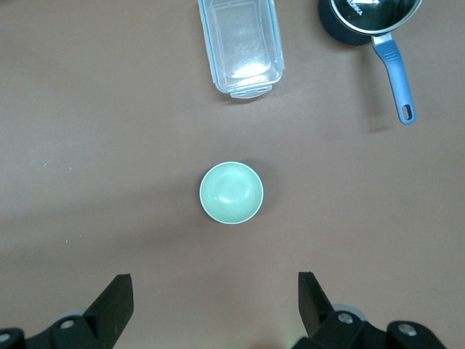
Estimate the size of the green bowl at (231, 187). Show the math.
True span: about 13.9 cm
Opposite edges: (200, 192), (263, 192)
Apparent span = 263 - 200 = 63 px
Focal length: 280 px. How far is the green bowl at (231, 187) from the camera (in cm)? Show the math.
Distance from the camera = focal length * true span / apparent span = 280 * 13.9 / 63 = 61.8 cm
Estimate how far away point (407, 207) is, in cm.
63.5
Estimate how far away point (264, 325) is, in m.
0.683
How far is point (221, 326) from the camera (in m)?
0.686
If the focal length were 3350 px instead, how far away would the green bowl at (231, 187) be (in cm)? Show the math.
Distance from the camera = focal length * true span / apparent span = 3350 * 13.9 / 63 = 739.1 cm
